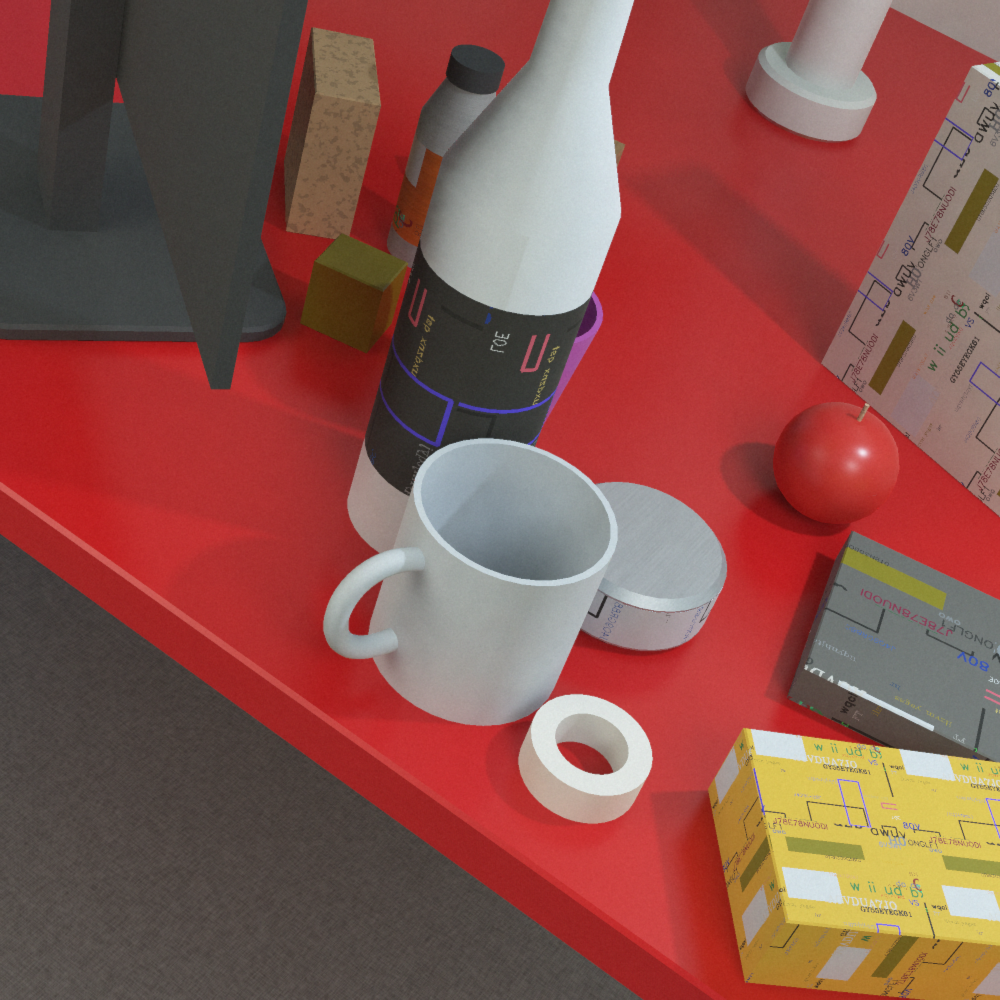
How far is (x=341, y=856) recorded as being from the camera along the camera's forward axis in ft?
5.090

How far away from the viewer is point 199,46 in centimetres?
62.5

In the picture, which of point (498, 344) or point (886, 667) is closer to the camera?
point (498, 344)

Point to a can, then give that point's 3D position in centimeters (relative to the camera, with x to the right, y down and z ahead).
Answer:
(655, 572), at (7.1, 3.3, 71.4)

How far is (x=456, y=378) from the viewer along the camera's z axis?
654mm

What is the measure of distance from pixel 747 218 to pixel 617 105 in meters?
0.146

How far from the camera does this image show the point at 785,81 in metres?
1.163

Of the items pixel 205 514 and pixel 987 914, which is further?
pixel 205 514

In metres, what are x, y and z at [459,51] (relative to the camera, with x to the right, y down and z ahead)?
(-0.022, -0.242, 0.845)

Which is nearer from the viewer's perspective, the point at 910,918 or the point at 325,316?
the point at 910,918

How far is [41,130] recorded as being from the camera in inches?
32.99

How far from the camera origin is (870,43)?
1157mm

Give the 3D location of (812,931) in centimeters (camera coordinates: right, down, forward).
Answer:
(11.6, 16.1, 58.3)

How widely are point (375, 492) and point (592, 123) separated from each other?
0.203 meters

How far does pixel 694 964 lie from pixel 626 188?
0.588 meters

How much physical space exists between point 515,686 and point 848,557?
0.217 meters

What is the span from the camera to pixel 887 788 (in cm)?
64.1

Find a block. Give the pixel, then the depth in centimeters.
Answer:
(353, 292), 81.5 centimeters

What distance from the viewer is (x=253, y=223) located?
577 mm
